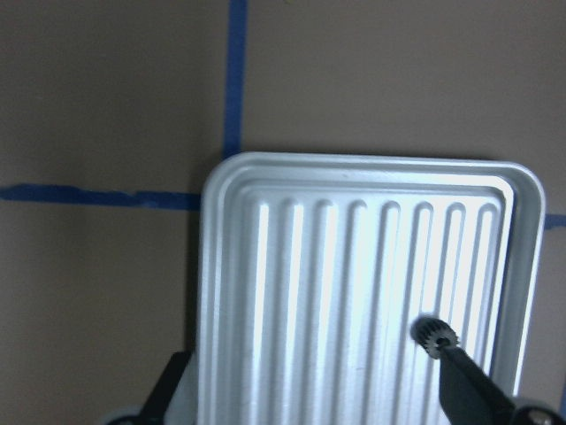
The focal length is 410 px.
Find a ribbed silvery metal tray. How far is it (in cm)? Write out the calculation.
Position in the image: (327, 250)
Edges: (200, 288), (532, 296)
Size in the image = √((532 - 200)² + (296 - 288)²) = 332 px
Physical size ≈ 20.1 cm
Depth = focal length · physical size / size in the image = 410 · 20.1 / 332 = 24.8 cm
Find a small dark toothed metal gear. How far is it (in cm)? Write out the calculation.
Position in the image: (431, 332)
Edges: (423, 346), (445, 323)
Size in the image = √((445 - 423)² + (346 - 323)²) = 32 px
Physical size ≈ 2.0 cm
Depth = focal length · physical size / size in the image = 410 · 2.0 / 32 = 25.6 cm
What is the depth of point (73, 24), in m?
0.21
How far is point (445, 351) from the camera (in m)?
0.14
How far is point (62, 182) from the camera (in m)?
0.23
